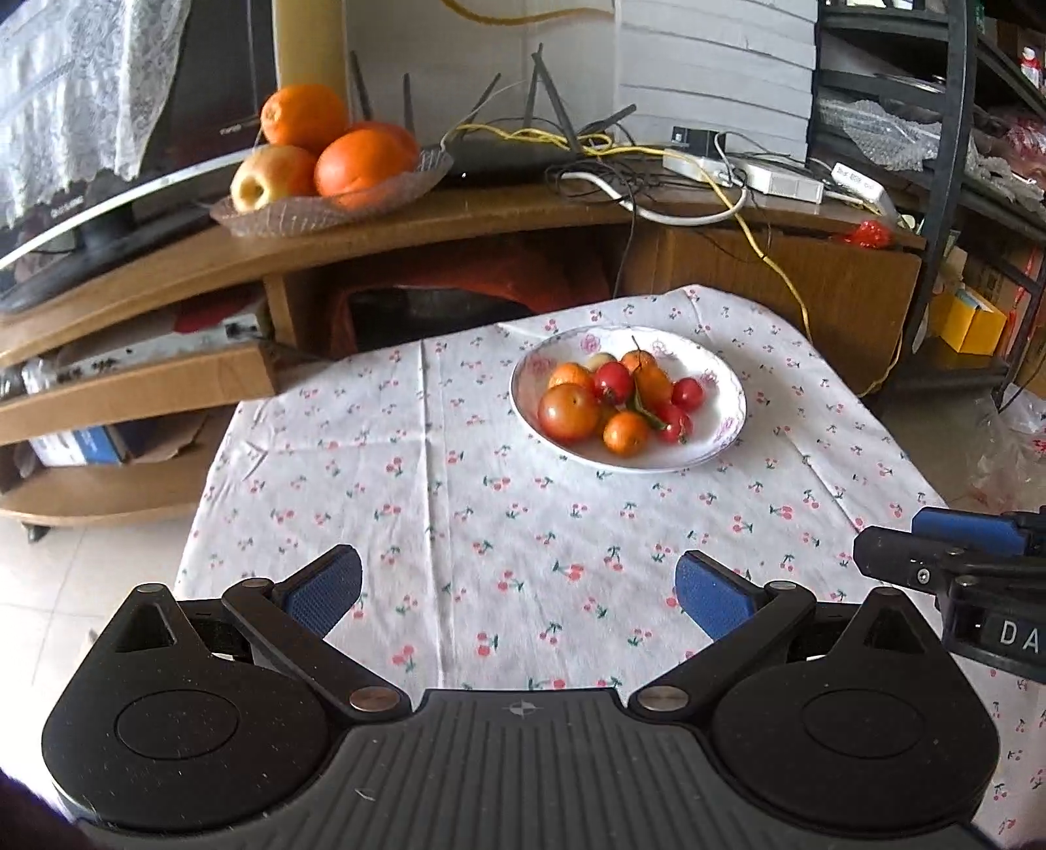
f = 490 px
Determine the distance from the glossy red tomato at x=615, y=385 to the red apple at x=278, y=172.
About 33.7 centimetres.
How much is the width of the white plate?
About 18.2 centimetres.
